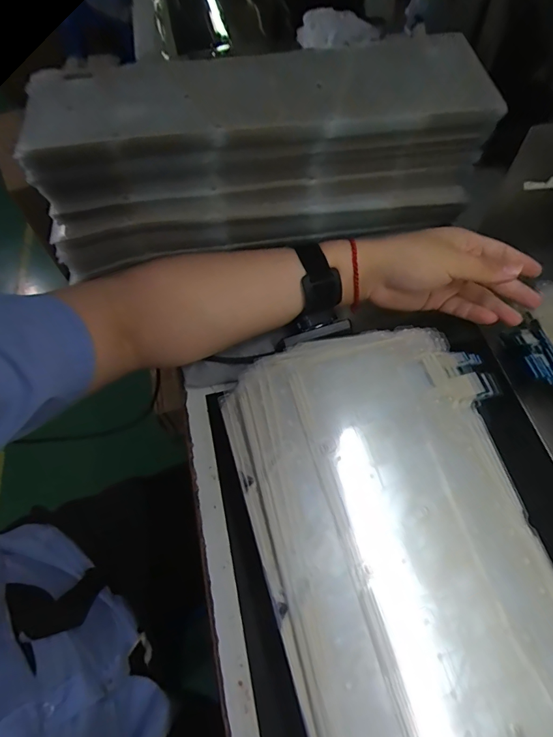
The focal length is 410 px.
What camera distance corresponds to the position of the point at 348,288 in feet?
1.23

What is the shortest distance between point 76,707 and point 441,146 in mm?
620

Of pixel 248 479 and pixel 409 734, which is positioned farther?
pixel 248 479

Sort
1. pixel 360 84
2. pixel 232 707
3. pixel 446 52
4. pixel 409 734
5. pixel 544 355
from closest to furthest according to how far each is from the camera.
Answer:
pixel 409 734
pixel 232 707
pixel 544 355
pixel 446 52
pixel 360 84

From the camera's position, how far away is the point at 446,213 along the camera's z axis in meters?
0.46

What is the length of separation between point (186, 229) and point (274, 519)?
303mm

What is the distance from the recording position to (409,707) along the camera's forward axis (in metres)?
0.24

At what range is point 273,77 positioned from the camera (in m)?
0.44

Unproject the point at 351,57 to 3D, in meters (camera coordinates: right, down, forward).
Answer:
(0.084, -0.346, 0.456)

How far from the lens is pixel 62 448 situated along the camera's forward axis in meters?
1.05

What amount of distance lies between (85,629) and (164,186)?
445 millimetres

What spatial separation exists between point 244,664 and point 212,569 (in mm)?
68

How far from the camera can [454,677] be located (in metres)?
0.24

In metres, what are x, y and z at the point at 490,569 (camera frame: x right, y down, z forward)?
(0.144, 0.135, 0.275)

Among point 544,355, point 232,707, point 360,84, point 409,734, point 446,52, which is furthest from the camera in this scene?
point 360,84

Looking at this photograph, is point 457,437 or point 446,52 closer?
point 457,437

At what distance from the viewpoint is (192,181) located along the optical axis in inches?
15.85

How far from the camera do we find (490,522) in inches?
11.48

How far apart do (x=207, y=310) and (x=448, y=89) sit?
340 millimetres

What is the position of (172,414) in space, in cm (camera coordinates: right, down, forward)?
(-28.1, 12.4, 110.6)

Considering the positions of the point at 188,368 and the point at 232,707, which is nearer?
the point at 232,707

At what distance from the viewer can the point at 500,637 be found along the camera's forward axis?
256 millimetres

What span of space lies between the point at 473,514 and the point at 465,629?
73mm
